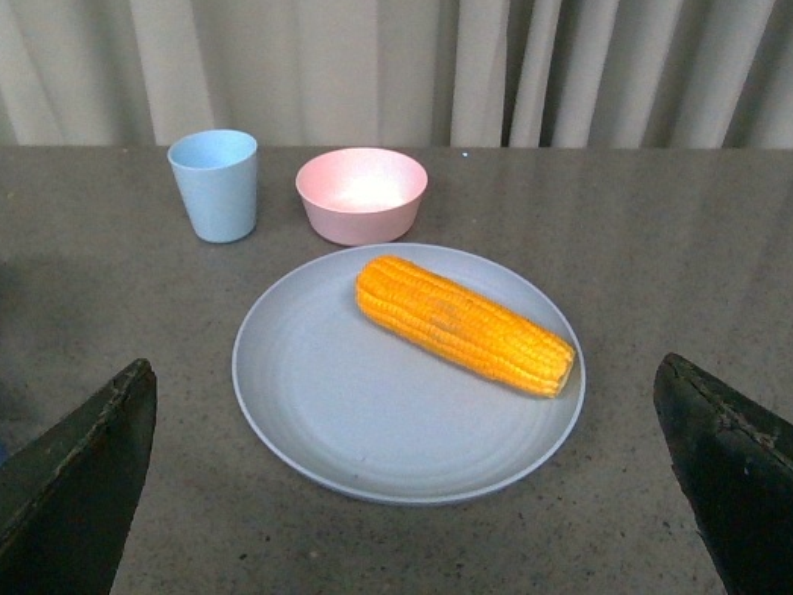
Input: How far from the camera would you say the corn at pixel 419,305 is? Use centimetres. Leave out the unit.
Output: 40.5
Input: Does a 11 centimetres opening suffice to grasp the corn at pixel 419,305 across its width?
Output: Yes
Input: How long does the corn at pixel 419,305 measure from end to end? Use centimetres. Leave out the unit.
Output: 15.4
